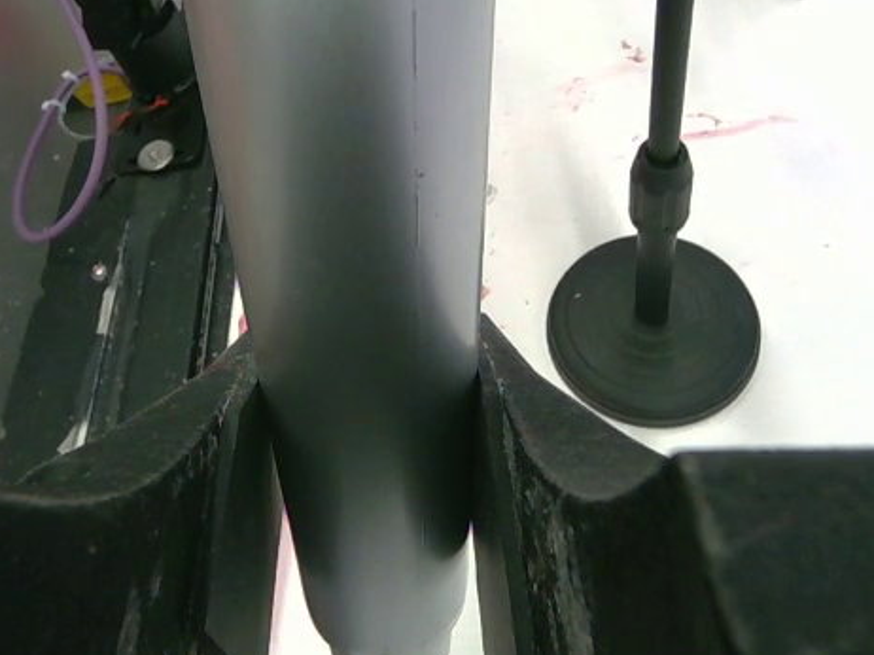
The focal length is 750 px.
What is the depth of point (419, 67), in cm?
7.9
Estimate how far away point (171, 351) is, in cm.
46.5
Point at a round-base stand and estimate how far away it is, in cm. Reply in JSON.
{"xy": [676, 373], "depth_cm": 37.5}
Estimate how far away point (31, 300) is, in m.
0.51
